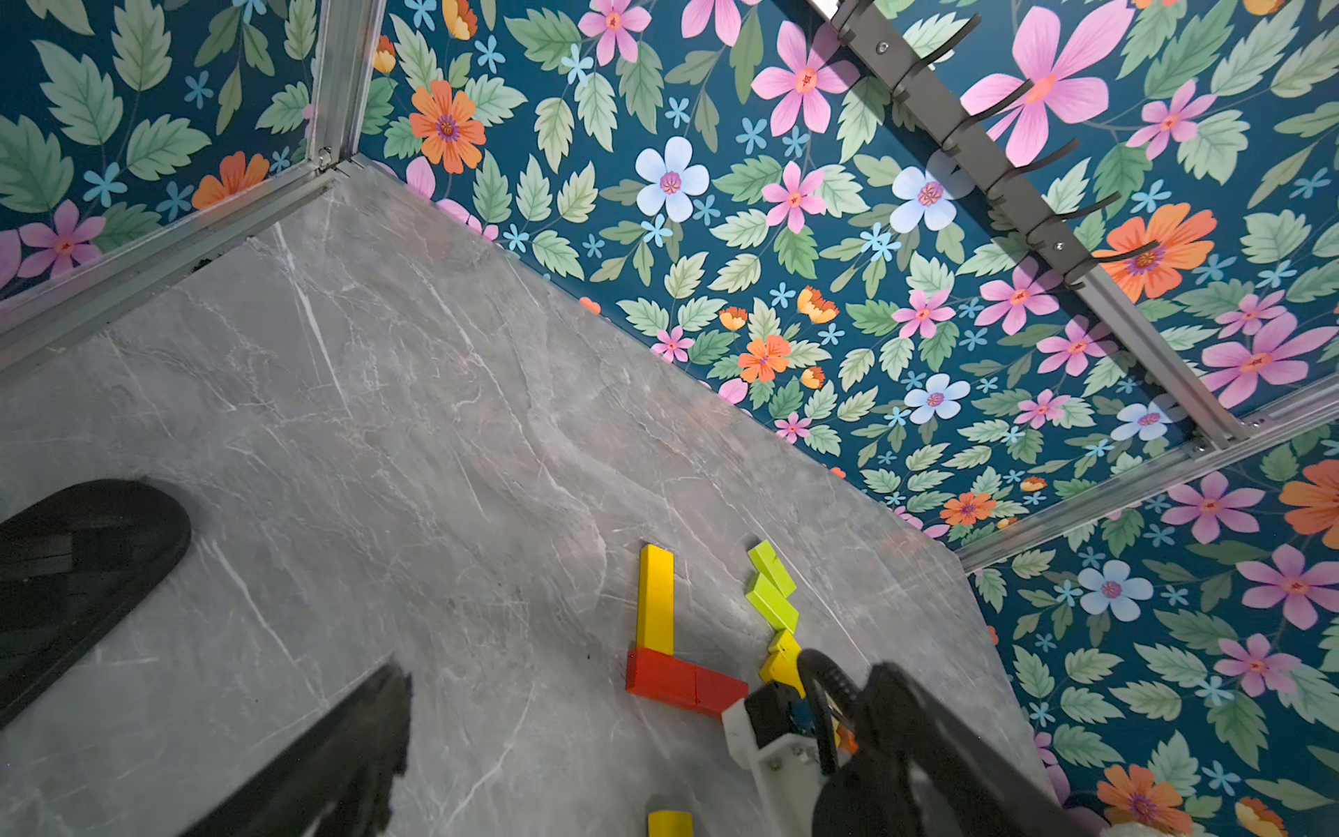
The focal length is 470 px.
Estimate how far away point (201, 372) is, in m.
0.32
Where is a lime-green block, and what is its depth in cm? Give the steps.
Position in the image: (764, 597)
Endpoints: (752, 583), (794, 630)
Size in pixels = √((794 - 752)² + (630 - 583)²) = 63 px
True size ≈ 6.3 cm
Distance = focal length · true size / size in pixels = 470 · 6.3 / 63 = 47.0 cm
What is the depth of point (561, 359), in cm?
53.4
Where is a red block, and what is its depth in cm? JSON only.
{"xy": [662, 678], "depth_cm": 37.1}
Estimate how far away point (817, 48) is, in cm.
45.6
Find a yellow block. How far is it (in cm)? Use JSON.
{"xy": [657, 562], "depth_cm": 43.1}
